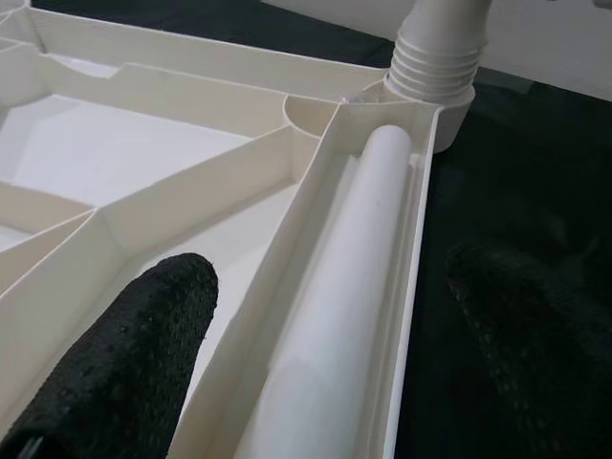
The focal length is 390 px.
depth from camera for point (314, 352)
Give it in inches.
roughly 4.6 inches
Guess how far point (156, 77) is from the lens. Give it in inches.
roughly 9.7 inches
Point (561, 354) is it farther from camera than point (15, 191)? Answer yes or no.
no
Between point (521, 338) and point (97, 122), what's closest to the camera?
point (521, 338)
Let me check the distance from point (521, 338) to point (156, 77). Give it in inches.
roughly 9.8 inches
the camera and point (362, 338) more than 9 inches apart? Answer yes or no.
no
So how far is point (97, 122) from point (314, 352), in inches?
roughly 8.3 inches
